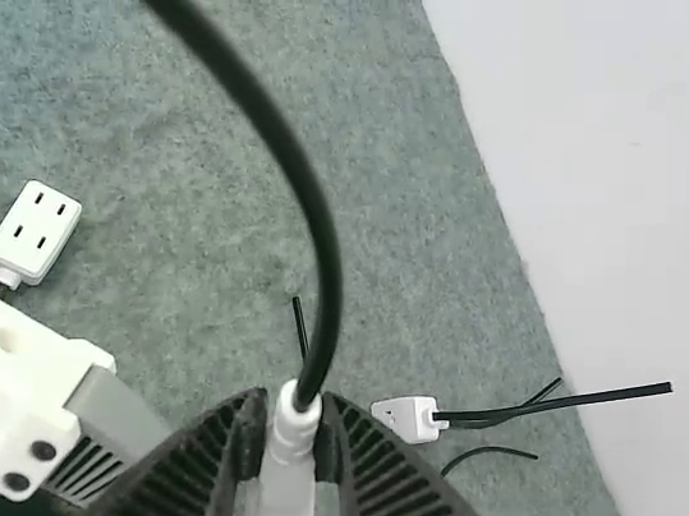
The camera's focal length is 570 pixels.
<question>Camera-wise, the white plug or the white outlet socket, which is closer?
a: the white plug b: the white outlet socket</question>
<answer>a</answer>
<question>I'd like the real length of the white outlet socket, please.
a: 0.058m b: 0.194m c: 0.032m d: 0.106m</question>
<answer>a</answer>
